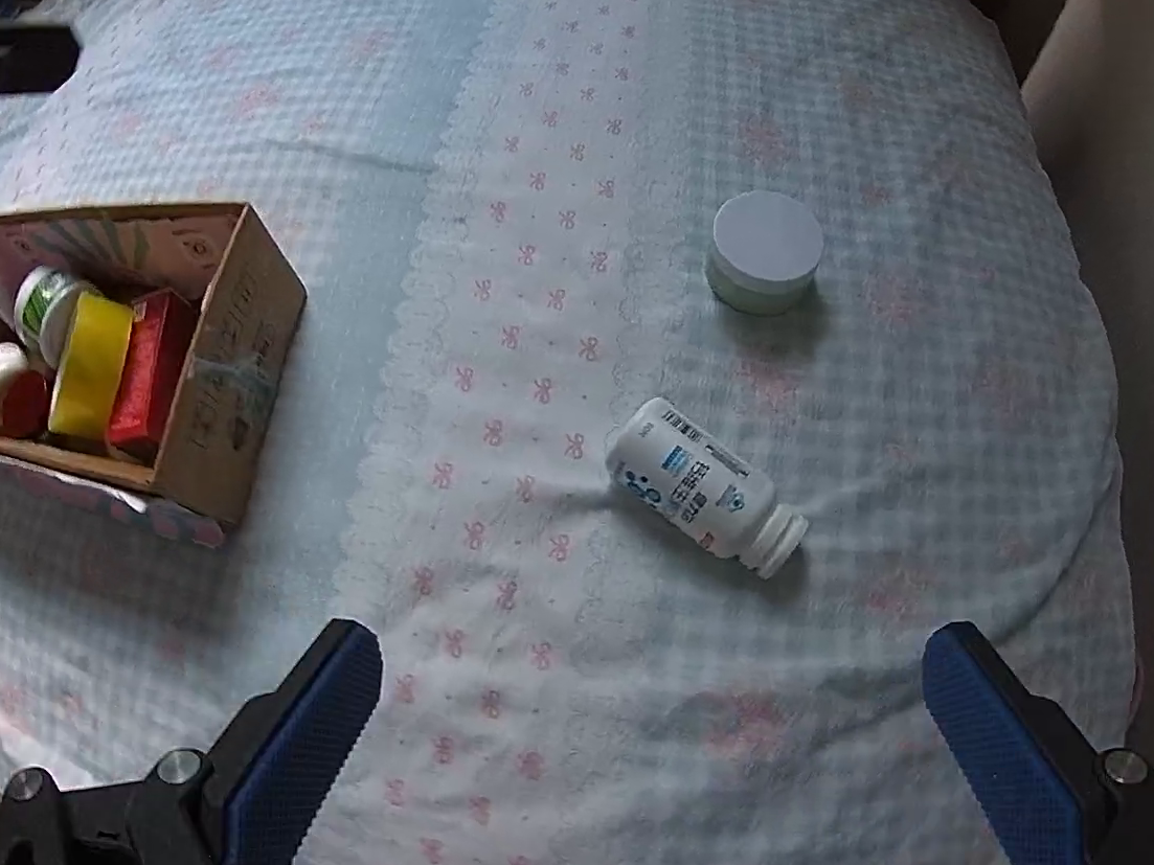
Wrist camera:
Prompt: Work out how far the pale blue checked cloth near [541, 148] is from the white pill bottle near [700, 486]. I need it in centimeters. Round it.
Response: 28

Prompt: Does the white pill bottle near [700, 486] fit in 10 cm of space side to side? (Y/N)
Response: Y

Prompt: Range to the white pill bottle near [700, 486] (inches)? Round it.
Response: 12

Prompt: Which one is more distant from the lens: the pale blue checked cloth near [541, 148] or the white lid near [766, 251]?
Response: pale blue checked cloth

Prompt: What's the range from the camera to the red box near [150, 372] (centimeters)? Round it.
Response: 31

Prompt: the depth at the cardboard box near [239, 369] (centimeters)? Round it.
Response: 31

